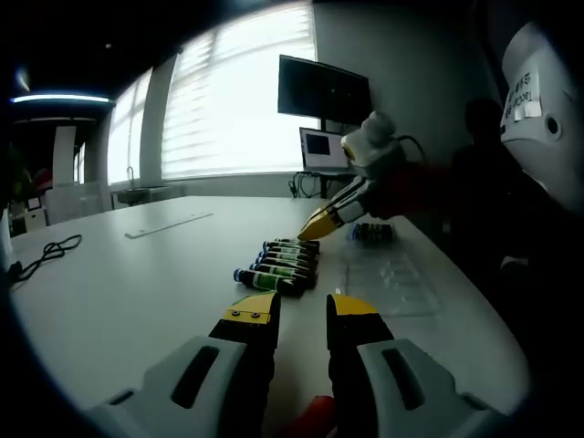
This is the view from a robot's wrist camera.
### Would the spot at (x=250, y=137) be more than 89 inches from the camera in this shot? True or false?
False

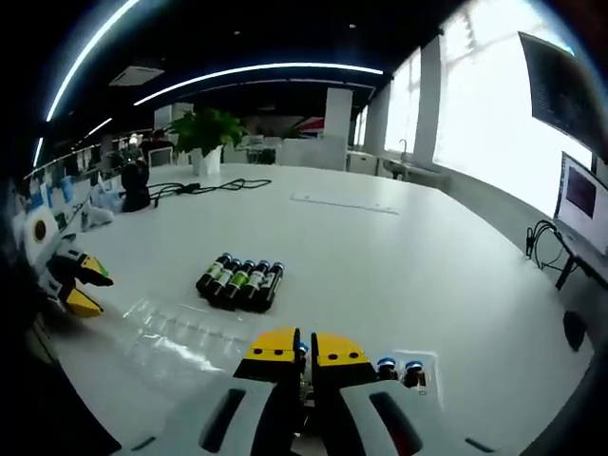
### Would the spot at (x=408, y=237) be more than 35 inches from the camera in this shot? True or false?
False

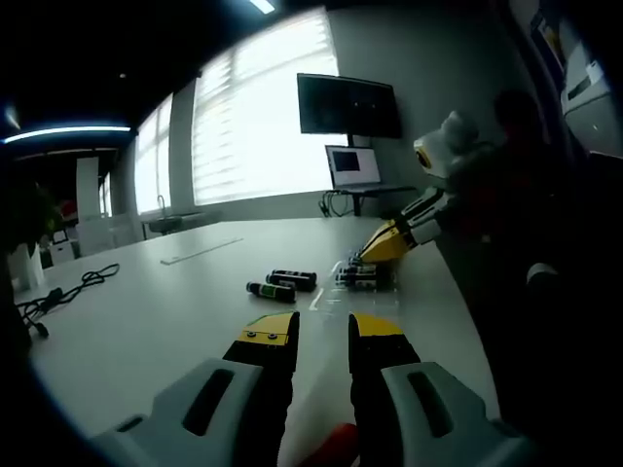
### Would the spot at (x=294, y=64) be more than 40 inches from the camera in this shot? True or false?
True

